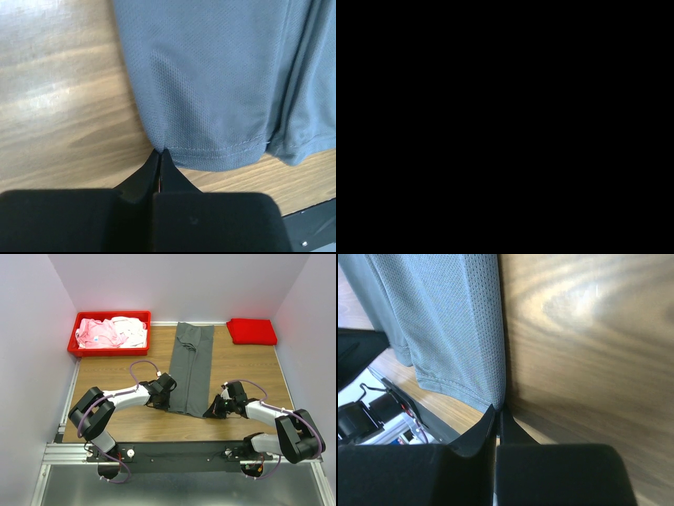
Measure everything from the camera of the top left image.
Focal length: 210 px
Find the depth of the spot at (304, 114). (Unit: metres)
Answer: The depth is 0.154m.
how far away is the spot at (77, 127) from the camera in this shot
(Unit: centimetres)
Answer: It's roughly 12.6cm from the lens.
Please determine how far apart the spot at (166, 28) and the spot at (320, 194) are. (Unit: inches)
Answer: About 10.6in apart.
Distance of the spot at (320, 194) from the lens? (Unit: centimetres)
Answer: It's about 24.8cm away.
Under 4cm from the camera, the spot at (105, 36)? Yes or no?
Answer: No
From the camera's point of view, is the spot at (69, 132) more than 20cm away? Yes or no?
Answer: No
